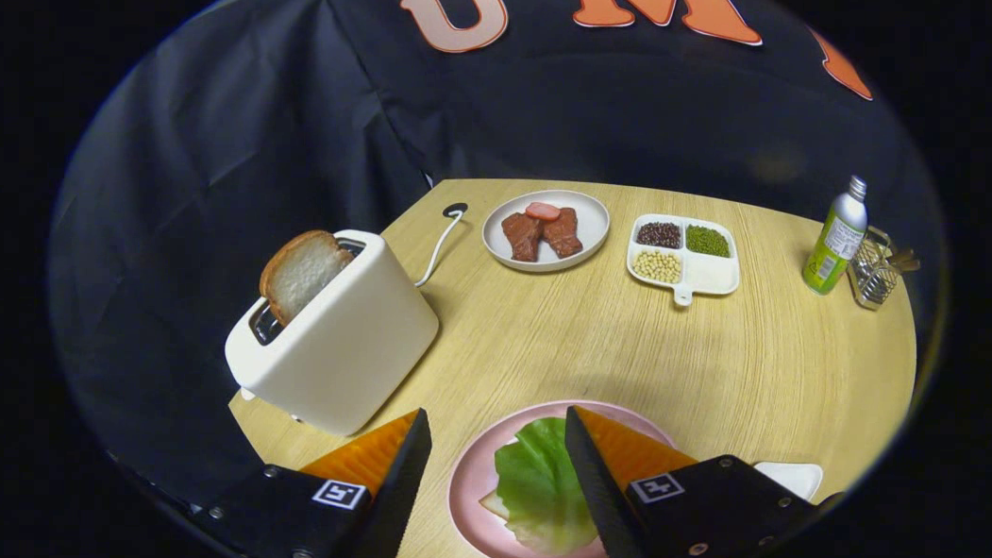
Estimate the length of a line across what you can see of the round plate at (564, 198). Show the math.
True size ~ 20.9 cm
Opposite edges: (482, 230), (608, 230)
Size in the image = 608 - 482 = 126 px
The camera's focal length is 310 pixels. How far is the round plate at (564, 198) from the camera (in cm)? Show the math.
Distance from the camera = focal length * true size / size in the image = 310 * 20.9 / 126 = 51.4 cm
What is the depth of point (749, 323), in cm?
27.3
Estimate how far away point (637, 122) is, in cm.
49.3
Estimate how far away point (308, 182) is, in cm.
78.4
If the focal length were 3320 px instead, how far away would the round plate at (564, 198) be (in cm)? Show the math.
Distance from the camera = focal length * true size / size in the image = 3320 * 20.9 / 126 = 550.7 cm
